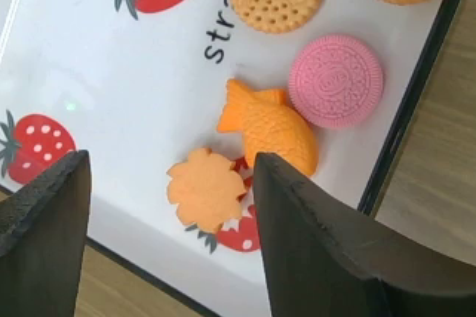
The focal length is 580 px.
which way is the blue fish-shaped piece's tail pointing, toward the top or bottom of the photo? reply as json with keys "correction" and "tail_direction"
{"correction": "the fish-shaped piece is orange, not blue", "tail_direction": "top"}
Should the TCP slide left or right to align with the white strawberry-print tray at pixel (107,77)?
left
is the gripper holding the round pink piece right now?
no, the pink piece is lying on the tray outside the gripper's fingers.
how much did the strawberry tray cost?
i can't tell what the tray cost from a photo.
